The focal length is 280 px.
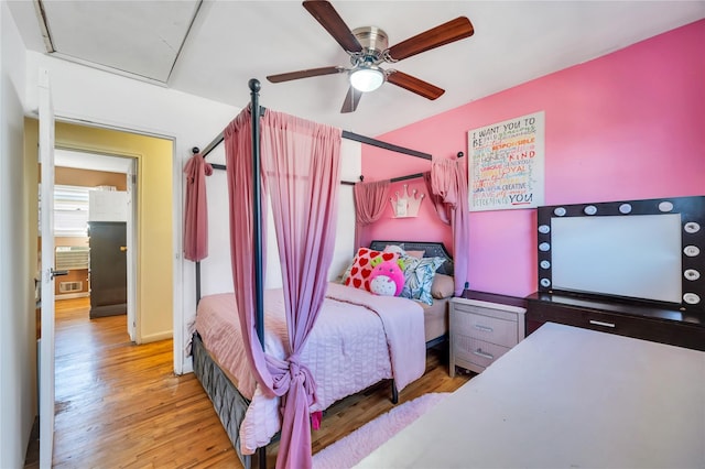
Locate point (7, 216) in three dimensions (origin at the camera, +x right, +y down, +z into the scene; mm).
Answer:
(-1627, -86, 1319)

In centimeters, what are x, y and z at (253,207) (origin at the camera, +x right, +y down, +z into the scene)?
(-49, -13, 139)

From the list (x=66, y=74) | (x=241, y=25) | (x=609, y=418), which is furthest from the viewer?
(x=66, y=74)

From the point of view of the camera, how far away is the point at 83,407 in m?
2.08

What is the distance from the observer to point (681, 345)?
1.53 metres

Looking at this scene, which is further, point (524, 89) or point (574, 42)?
point (524, 89)

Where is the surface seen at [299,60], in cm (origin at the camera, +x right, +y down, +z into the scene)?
(-41, -133, 214)

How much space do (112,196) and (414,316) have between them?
224 inches

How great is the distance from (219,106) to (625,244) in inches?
143

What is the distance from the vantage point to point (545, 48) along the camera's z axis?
2.01 meters

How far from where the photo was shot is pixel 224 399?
1.83 metres

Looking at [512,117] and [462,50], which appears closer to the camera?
[462,50]

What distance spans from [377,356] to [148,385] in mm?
2023

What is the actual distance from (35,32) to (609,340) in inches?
138

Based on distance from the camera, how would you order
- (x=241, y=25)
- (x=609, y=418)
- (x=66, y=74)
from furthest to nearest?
(x=66, y=74) → (x=241, y=25) → (x=609, y=418)

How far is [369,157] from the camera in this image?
389cm

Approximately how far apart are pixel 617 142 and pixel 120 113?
3.85 meters

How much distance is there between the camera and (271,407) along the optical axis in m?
1.45

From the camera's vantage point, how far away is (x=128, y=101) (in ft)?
7.70

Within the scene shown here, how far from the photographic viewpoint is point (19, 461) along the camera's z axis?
4.73ft

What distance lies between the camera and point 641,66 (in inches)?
75.9

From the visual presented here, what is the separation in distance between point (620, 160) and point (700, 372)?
6.13 feet

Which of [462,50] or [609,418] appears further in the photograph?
[462,50]
